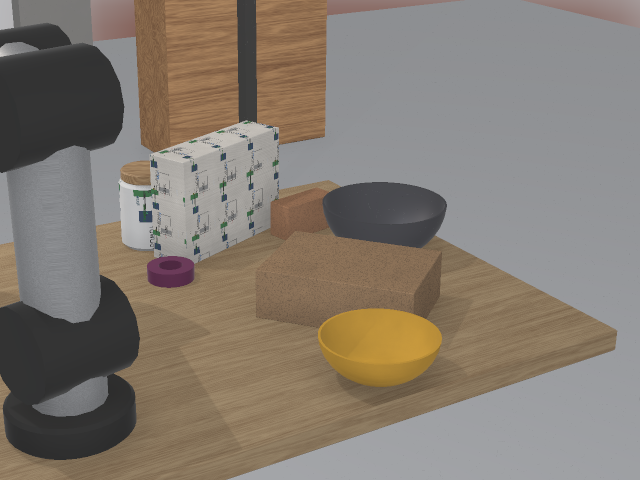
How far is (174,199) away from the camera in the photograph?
5.088 ft

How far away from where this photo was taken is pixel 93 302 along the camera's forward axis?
44.13 inches

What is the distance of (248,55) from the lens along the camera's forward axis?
353.8 cm

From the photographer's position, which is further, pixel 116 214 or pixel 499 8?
pixel 499 8

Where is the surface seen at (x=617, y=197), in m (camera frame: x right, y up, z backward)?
(1.031, 0.147, -3.968)

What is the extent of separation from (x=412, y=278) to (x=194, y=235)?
0.343 m

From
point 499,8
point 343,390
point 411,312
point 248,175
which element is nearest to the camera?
point 343,390

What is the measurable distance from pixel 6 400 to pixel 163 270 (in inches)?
15.27

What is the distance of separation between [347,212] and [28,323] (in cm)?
69.0

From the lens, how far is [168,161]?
153.6 centimetres

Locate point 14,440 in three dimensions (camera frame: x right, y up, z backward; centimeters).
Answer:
(-30.4, -20.0, -114.1)

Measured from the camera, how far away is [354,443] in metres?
2.482

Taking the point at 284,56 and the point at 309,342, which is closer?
the point at 309,342

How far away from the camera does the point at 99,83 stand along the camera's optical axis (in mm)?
1050

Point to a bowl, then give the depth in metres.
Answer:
(379, 345), 1.343 metres

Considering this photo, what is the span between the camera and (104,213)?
3.764 metres

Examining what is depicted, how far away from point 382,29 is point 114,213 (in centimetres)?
319.0

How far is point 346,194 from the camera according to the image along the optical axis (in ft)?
5.533
